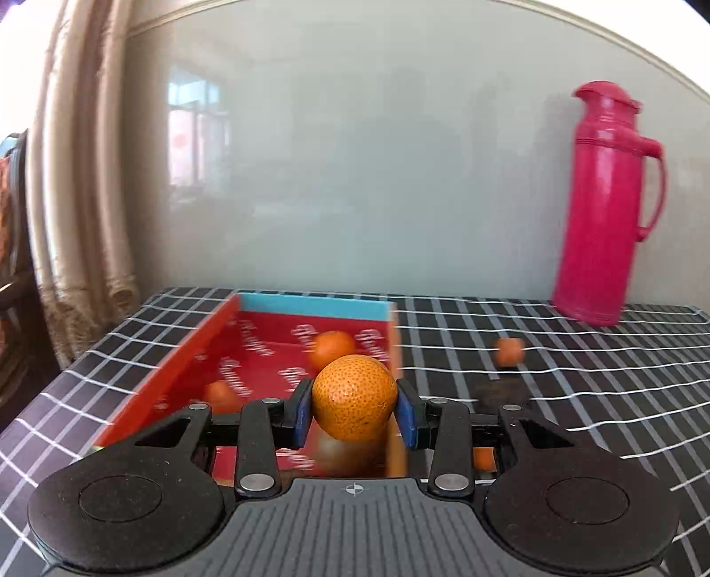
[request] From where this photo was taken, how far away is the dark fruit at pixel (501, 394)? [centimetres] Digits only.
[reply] 25.1
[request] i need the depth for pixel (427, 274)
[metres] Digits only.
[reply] 0.536
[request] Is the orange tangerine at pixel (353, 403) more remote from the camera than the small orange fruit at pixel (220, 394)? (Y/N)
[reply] N
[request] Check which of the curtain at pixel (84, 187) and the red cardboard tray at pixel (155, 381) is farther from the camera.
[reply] curtain
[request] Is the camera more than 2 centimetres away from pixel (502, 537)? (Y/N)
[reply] Y
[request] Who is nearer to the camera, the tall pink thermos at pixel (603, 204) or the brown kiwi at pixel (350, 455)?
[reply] brown kiwi
